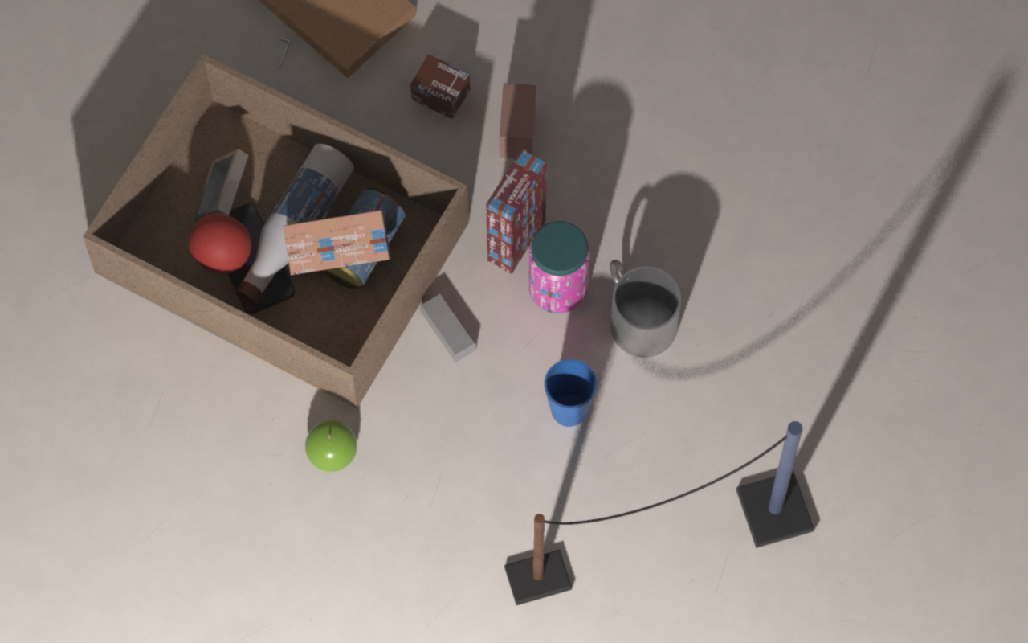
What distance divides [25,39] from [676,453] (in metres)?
1.06

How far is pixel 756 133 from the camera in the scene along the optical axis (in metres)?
4.12

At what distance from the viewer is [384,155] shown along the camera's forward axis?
13.091 ft

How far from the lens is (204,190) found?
13.286ft

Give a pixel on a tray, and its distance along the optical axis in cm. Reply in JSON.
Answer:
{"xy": [221, 185], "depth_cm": 405.1}

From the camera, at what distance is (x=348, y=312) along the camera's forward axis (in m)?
4.02

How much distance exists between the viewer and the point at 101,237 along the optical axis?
397.4 centimetres

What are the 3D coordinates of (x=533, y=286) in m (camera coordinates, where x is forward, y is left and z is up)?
(3.975, -0.026, 0.045)

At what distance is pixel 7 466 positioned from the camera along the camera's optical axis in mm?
3941

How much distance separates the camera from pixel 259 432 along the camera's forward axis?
3.96m

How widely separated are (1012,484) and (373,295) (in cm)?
86.8

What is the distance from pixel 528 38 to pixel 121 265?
652 mm

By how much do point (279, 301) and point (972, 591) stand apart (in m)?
0.97

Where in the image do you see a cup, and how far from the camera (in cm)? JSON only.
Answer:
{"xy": [569, 391], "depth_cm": 396.6}

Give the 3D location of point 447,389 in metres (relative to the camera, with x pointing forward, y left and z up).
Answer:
(3.980, 0.086, -0.088)

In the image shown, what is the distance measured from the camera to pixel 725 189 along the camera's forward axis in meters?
4.09
